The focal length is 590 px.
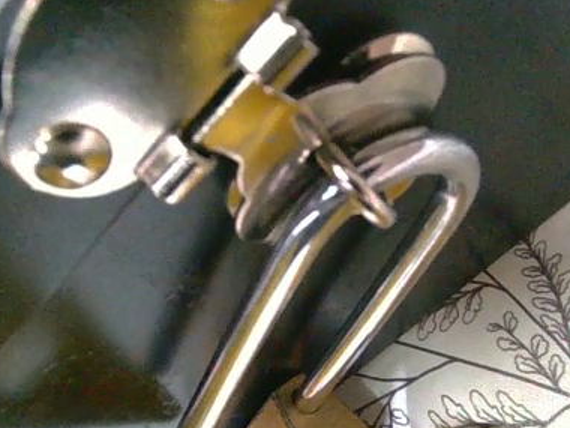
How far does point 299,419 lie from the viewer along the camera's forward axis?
0.302 ft

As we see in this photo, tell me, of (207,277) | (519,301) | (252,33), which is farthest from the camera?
(519,301)

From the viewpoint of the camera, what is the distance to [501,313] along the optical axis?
0.095 m

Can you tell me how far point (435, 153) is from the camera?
60 mm

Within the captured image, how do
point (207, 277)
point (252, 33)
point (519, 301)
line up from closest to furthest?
point (252, 33) < point (207, 277) < point (519, 301)

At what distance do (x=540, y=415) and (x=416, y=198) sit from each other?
0.041m

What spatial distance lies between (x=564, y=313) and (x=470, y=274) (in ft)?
0.052

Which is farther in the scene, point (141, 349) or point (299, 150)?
point (141, 349)

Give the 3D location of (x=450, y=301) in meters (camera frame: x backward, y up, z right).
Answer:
(-0.101, -0.015, 0.029)

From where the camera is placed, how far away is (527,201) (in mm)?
88

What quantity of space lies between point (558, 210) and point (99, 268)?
0.233 ft

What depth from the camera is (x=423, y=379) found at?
0.100 meters

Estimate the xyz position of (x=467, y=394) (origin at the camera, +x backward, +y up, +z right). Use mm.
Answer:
(-95, -30, 30)

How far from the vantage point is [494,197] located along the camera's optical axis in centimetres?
8.3

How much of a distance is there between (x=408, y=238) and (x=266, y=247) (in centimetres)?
1.9

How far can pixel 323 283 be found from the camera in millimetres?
81

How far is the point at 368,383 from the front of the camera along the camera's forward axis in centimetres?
10.7

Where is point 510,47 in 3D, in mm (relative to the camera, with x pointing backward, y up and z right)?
(-64, 18, 25)

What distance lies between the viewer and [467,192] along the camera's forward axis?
2.67 inches

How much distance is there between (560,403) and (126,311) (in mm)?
65

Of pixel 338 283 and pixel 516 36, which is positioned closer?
pixel 516 36

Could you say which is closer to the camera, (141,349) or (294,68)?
(294,68)

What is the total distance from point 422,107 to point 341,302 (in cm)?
3.8
